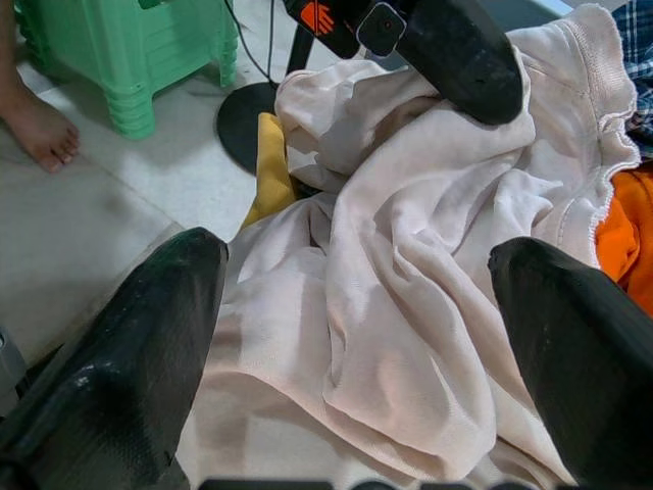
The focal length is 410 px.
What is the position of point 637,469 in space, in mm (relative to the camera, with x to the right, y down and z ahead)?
(46, 34, 60)

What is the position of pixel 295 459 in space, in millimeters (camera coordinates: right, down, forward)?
(-9, 62, 114)

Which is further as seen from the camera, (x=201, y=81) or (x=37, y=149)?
(x=201, y=81)

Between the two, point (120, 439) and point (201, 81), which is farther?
point (201, 81)

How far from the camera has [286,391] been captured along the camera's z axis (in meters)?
0.112

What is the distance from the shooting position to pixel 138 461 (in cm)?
6.4

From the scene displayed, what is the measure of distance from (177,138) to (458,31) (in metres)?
0.907

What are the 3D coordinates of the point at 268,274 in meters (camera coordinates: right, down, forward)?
(-0.020, 0.012, 0.143)

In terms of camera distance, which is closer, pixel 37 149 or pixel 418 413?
pixel 418 413

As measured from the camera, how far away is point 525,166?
0.184 metres

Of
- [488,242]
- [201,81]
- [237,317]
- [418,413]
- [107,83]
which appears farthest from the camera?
[201,81]

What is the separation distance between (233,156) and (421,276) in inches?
34.86

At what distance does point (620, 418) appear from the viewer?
6.1 centimetres

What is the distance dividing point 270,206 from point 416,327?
0.385ft

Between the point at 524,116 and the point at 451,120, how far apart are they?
36 mm

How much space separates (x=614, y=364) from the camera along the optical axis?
6.1 centimetres

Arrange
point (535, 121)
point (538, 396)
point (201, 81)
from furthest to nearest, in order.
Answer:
point (201, 81) → point (535, 121) → point (538, 396)

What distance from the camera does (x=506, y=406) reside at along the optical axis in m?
0.121

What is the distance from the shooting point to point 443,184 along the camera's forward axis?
0.161m

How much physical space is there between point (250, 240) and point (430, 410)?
0.106 metres

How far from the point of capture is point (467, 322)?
0.410 ft

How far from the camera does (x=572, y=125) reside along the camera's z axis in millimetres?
180

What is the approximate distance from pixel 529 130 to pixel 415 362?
118mm
